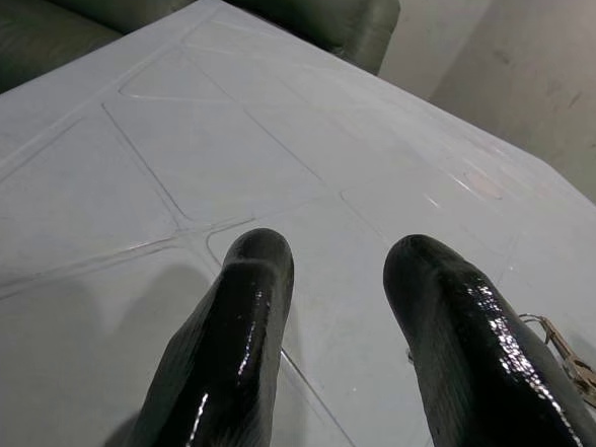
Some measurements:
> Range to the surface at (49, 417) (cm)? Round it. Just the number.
9
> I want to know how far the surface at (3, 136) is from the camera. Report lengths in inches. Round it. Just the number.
6
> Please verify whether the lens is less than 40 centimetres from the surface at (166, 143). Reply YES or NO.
YES
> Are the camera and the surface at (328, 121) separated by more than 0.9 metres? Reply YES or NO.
NO
